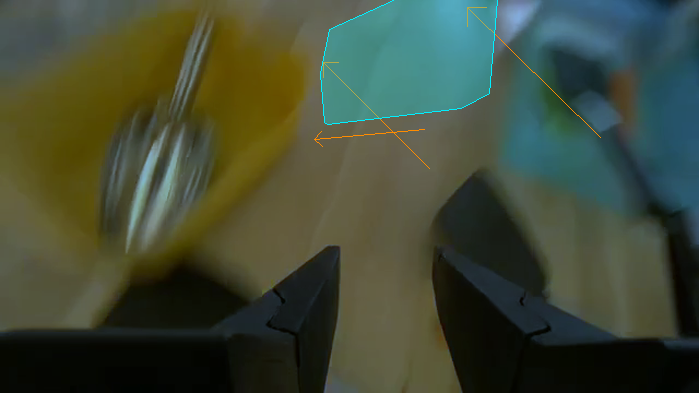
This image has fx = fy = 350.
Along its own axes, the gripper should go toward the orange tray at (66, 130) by 228mm left and 15mm up.
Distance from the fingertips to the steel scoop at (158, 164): 225mm.
